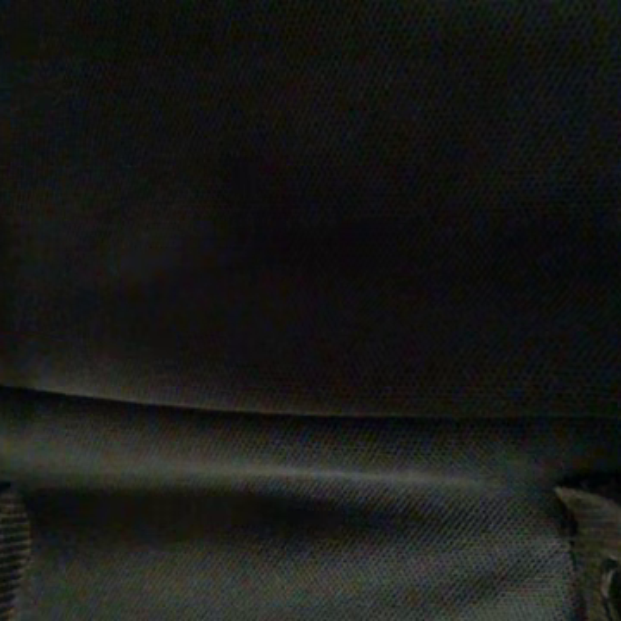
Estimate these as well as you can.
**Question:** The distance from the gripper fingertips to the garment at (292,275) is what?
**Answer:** 1.6 inches.

